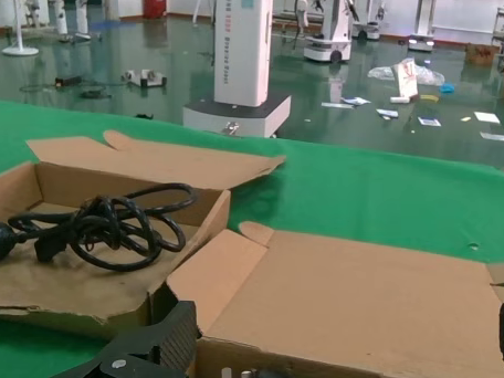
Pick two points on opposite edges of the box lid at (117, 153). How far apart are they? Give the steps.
True span ~ 31.0 cm
Opposite edges: (30, 140), (262, 175)
Span in the image = sqrt((262 - 30)**2 + (175 - 140)**2) = 235 px
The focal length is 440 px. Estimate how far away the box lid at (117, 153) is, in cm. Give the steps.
Distance = focal length * true span / span in the image = 440 * 31.0 / 235 = 58.0 cm
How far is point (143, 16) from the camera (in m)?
6.71
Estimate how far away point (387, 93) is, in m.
4.36
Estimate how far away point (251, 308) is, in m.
0.33
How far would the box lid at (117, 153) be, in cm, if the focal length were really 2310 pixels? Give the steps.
Distance = focal length * true span / span in the image = 2310 * 31.0 / 235 = 304.7 cm
